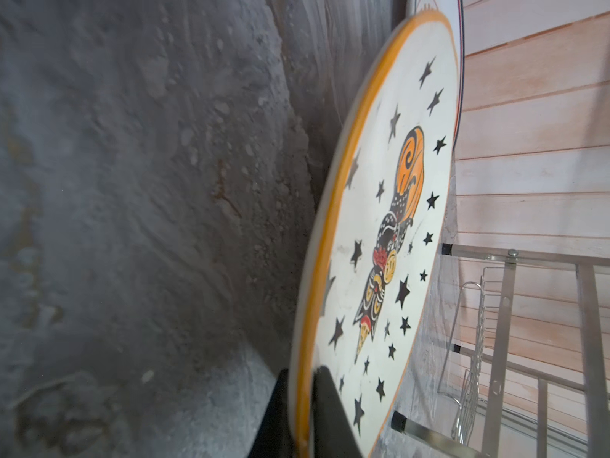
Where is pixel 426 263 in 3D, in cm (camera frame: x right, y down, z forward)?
(10.6, 2.8, 22.3)

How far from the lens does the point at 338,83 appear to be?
139mm

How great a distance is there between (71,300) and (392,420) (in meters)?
0.297

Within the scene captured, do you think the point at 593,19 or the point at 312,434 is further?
the point at 593,19

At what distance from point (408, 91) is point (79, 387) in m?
0.157

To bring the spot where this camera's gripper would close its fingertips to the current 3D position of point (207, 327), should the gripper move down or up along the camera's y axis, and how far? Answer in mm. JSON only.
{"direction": "up", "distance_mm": 21}

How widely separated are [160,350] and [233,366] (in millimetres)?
31

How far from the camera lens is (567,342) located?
524 mm

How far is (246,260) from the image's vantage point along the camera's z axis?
0.325 ft

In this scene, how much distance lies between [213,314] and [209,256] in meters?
0.020

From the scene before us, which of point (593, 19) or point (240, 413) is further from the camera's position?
point (593, 19)

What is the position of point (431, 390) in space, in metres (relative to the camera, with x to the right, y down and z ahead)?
(0.206, 0.245, 0.409)

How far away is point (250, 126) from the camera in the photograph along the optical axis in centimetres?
9.6

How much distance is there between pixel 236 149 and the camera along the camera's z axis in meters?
0.092

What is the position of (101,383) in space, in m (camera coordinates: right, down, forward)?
(-0.053, 0.038, 0.066)

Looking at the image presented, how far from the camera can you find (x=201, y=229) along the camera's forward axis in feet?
0.276

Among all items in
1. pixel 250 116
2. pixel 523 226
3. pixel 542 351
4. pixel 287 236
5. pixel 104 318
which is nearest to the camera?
pixel 104 318

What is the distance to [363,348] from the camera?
149 mm

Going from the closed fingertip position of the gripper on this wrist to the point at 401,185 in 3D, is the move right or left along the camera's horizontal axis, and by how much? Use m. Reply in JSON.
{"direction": "right", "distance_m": 0.058}

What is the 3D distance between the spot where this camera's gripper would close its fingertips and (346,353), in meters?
0.040

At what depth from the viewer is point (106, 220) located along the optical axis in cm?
6.5

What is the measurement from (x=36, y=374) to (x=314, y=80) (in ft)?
0.437

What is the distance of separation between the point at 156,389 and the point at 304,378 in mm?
46

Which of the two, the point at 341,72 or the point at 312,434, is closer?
the point at 312,434

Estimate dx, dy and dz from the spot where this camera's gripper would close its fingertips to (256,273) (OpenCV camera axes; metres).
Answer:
(-0.019, -0.036, 0.011)

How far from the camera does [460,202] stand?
461mm

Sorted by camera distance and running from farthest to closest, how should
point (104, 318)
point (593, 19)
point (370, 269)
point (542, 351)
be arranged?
point (542, 351) → point (593, 19) → point (370, 269) → point (104, 318)
